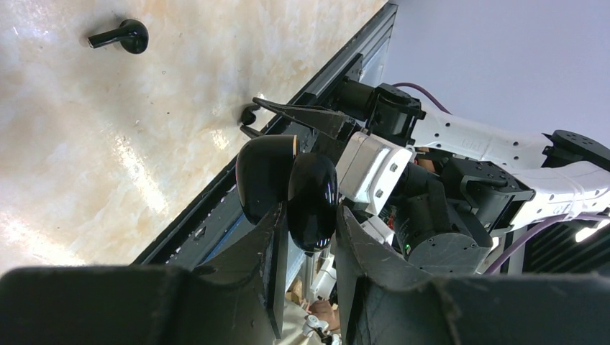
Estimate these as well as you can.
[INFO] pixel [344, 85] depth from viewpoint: 53.6 centimetres
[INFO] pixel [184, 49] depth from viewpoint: 22.3 centimetres
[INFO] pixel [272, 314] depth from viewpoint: 9.6 centimetres
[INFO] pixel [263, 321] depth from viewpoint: 7.8 centimetres
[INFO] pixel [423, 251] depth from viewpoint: 24.1 centimetres
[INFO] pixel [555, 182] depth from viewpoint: 36.1 centimetres
